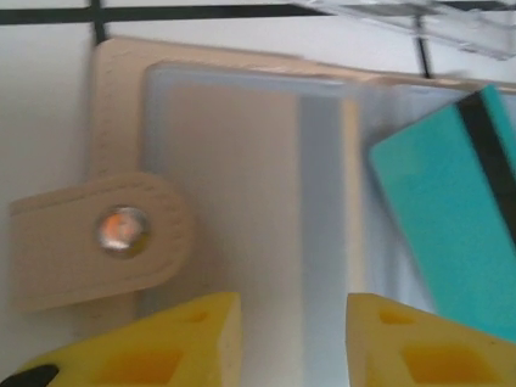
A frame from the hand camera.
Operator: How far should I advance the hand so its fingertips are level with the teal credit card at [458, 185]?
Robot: The teal credit card at [458, 185] is 54mm ahead.
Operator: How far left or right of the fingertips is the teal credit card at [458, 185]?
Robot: Should be 49mm right.
